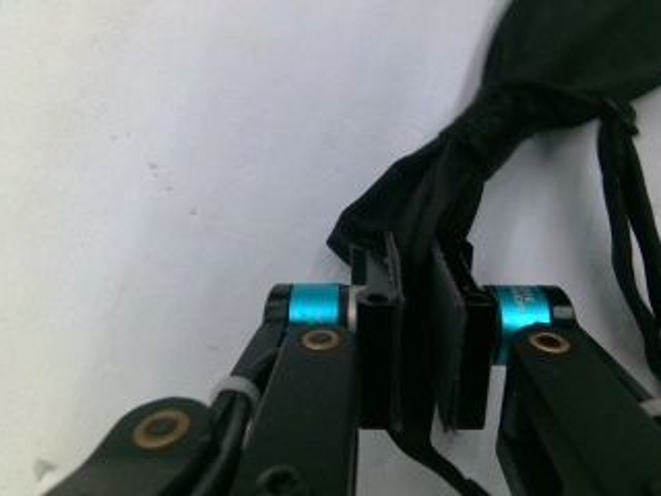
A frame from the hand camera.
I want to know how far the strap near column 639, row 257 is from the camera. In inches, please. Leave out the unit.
4.1

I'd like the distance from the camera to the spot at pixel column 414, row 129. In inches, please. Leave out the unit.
4.6

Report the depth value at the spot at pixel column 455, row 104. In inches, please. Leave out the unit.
4.6

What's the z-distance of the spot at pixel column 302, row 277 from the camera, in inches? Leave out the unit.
4.7

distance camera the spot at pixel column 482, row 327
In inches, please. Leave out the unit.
2.8

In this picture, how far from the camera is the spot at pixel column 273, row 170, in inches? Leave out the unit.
4.8

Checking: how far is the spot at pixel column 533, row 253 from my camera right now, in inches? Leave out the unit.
4.3

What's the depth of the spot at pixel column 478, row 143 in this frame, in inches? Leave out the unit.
3.5

